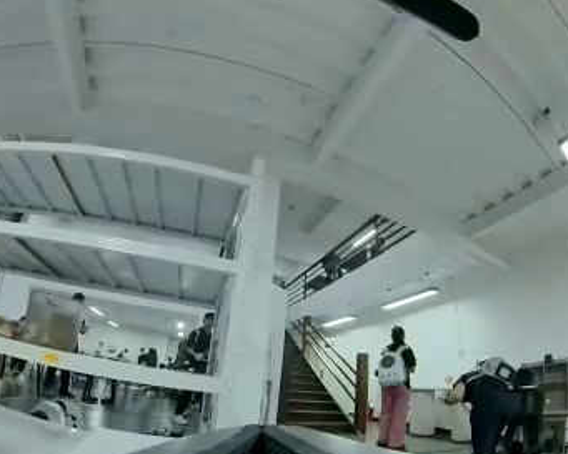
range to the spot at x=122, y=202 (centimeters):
124.6
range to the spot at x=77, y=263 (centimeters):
94.3
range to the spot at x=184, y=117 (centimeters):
193.9
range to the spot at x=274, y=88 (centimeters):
182.6
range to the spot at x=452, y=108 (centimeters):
176.0
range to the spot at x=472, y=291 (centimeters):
334.1
